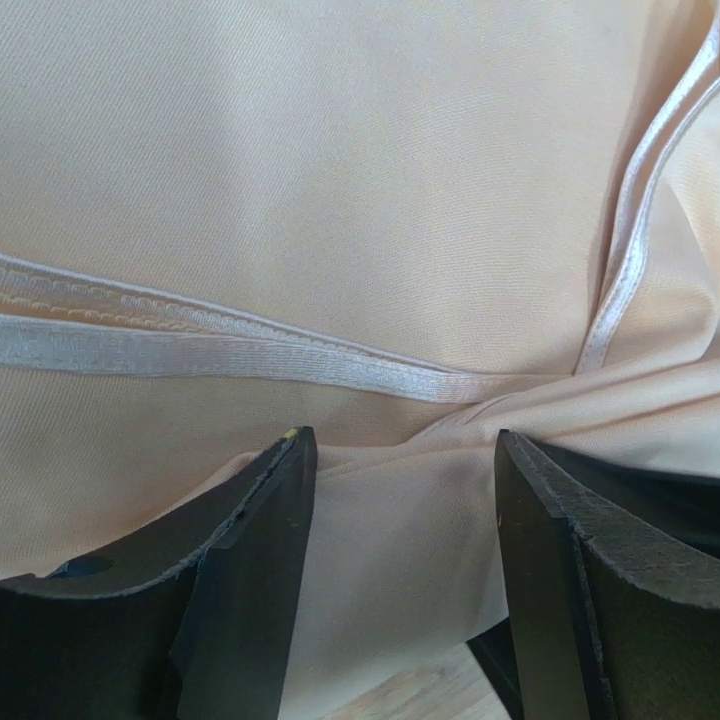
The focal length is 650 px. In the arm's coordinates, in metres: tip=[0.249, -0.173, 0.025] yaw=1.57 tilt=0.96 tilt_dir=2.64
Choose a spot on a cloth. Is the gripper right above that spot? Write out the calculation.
Cloth: at (190, 226)
Going straight down, the gripper lands at: (362, 436)
Error right in the image ~ -0.043 m
Error up in the image ~ 0.048 m
Image right, in the arm's axes = (cos(yaw), sin(yaw)) = (cos(1.57), sin(1.57)) = (0.001, 1.000)
Image up, in the arm's axes = (-sin(yaw), cos(yaw)) = (-1.000, 0.001)
Move = error right * image right + error up * image up = -0.043 * (0.001, 1.000) + 0.048 * (-1.000, 0.001) = (-0.048, -0.043) m
New position = tip + move = (0.249, -0.173) + (-0.048, -0.043) = (0.201, -0.216) m
Length of the move = sqrt((-0.048)**2 + (-0.043)**2) = 0.064 m
Lined up (within 0.02 m)? 0.064 >= 0.02, so no
